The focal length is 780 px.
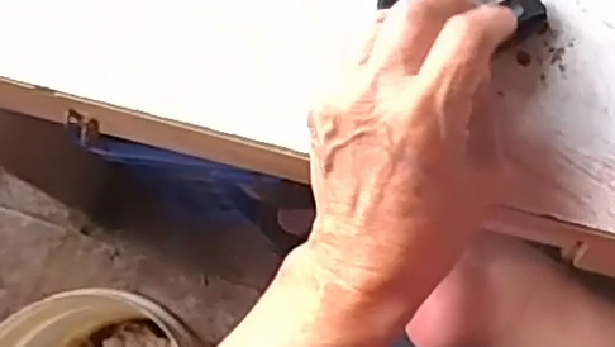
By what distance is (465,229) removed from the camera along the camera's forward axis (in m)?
0.331

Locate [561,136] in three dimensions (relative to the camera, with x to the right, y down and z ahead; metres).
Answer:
(0.122, -0.017, 0.364)

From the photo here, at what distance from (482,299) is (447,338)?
0.034m

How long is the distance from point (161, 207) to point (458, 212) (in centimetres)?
84.2

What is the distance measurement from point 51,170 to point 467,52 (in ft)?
2.503

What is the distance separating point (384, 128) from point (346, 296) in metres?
0.072

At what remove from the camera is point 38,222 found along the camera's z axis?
1.235 meters

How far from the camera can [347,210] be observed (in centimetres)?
33.5

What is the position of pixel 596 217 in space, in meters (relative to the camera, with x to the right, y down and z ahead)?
(0.134, 0.021, 0.351)

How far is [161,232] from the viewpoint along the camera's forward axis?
1.152 metres

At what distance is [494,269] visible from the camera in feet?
1.715

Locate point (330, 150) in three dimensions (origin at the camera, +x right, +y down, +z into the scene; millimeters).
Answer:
(11, -10, 334)

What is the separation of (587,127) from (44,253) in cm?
99.4

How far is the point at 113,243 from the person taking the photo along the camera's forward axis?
47.22 inches

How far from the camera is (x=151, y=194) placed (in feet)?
3.670

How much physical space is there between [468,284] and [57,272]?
82.2cm

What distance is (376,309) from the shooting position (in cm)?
33.0

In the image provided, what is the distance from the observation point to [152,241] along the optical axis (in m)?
1.167
